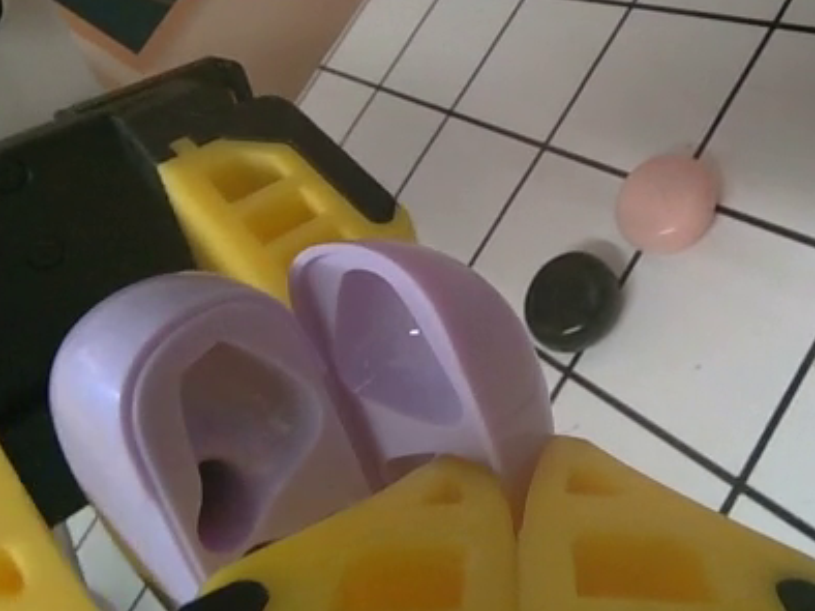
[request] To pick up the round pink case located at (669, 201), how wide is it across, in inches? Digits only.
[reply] 1.9
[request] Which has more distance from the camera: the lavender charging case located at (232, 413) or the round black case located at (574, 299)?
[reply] round black case
